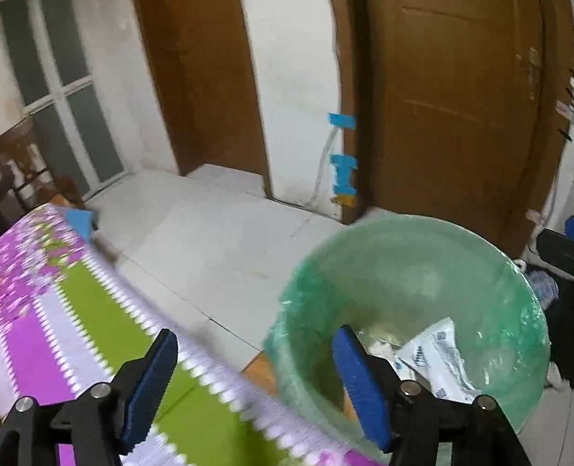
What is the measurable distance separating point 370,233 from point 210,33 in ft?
5.82

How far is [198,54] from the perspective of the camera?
157.2 centimetres

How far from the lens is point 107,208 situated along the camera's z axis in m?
1.92

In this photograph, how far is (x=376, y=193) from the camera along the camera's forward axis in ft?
5.01

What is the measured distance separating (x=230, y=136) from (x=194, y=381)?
1.96 meters

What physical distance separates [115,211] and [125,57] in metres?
1.25

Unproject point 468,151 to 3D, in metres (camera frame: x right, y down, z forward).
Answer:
(0.846, -0.398, 1.083)

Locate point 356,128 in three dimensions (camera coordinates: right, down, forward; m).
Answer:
(0.308, -0.460, 1.159)

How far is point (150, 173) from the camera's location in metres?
2.28

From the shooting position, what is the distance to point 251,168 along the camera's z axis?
6.523 feet

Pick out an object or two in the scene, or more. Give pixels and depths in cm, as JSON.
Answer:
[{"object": "table", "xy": [83, 296], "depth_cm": 20.6}]

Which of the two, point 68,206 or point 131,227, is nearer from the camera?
point 68,206

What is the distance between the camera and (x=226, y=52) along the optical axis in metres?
1.47

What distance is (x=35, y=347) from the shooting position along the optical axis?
0.16m

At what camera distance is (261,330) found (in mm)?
1035

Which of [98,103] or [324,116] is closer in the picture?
[324,116]

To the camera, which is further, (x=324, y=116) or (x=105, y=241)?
(x=105, y=241)

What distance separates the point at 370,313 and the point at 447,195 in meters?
1.21
